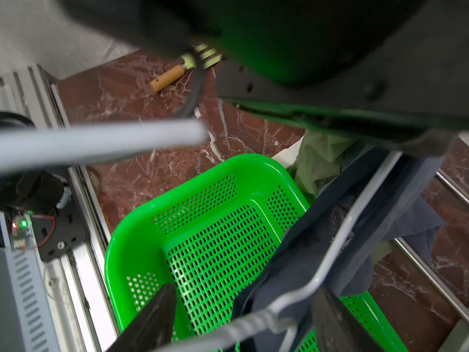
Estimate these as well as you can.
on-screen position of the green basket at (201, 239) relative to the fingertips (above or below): Above.
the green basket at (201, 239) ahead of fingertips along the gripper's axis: 214 mm.
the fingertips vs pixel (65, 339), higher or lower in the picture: Higher.
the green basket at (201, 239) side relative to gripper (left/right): Left.
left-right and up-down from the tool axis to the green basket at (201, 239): Left: 72 mm, down: 173 mm.
